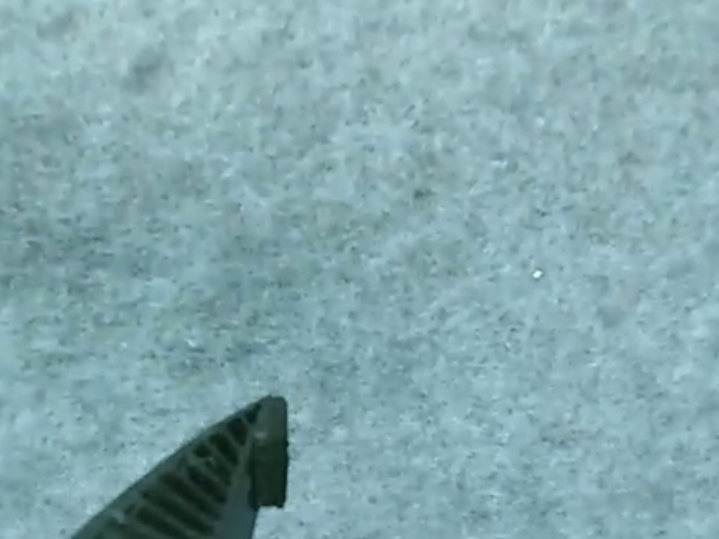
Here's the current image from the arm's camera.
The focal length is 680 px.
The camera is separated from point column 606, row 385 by 16.9 cm.
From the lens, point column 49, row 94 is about 15.3 cm away.
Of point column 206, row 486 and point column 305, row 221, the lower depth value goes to point column 206, row 486.
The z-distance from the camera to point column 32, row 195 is 15.5 cm.
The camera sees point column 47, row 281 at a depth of 15.7 cm.
